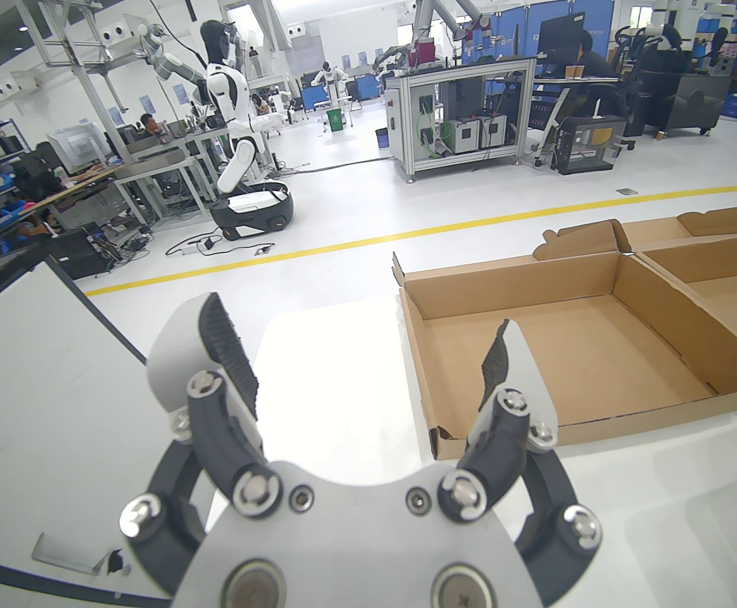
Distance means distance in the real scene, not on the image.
the point at <160, 182> → the point at <248, 151> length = 7 ft
the point at <517, 451> → the point at <148, 304> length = 8 ft
the point at <277, 263> → the point at <177, 285> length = 3 ft
closest to lens, the point at <517, 451> or the point at <160, 182> = The point at <517, 451>
the point at <148, 304> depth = 6 ft
farther of the point at <277, 263> and the point at <626, 57> = The point at <626, 57>
sensor-to-point at <248, 151> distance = 7 ft
